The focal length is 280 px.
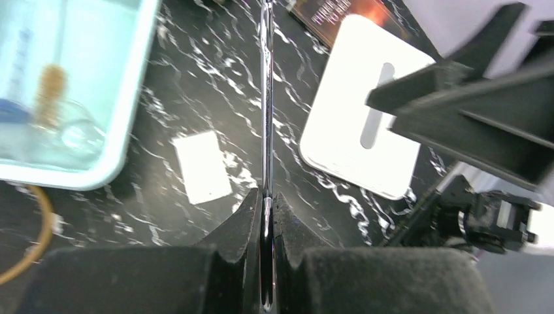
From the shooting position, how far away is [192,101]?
0.421m

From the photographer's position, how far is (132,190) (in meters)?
0.380

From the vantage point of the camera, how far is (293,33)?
48.9cm

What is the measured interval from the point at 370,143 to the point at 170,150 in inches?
12.83

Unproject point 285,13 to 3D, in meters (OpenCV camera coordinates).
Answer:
(0.024, -0.255, 0.491)

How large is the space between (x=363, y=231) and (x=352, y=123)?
184mm

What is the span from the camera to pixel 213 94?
0.432 meters

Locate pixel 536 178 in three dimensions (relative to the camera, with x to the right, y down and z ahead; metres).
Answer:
(0.139, 0.010, 0.146)

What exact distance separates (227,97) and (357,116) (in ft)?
0.726

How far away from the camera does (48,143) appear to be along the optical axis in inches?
13.72

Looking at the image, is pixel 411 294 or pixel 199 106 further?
pixel 199 106

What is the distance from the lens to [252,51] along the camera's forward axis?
1.513 ft

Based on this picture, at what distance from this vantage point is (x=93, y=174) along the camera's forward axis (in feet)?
0.787

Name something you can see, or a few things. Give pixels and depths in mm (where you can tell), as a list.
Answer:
- bin (128,123): 258 mm
- white flat plate (355,131): 479 mm
- dark book (333,16): 508 mm
- brush (51,91): 355 mm
- clear flat packet (202,167)

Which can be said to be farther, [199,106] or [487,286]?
[487,286]

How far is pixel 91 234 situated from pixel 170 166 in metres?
0.130

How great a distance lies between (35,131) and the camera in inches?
13.56

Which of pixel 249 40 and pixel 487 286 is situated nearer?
pixel 249 40
